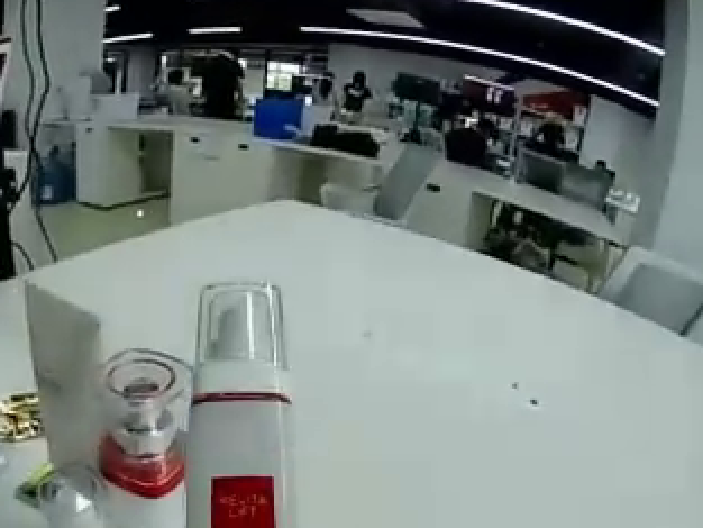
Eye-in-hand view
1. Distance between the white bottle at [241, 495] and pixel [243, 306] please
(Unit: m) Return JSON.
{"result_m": 0.06}
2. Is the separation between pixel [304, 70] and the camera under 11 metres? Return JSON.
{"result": true}
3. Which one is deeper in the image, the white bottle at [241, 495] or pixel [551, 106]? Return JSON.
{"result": "pixel [551, 106]"}
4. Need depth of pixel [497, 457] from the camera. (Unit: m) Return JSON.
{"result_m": 0.42}
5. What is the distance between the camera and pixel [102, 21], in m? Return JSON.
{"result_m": 3.76}
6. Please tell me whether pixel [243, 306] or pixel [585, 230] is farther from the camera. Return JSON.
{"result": "pixel [585, 230]"}
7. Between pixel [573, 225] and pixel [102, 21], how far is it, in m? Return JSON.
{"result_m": 4.33}
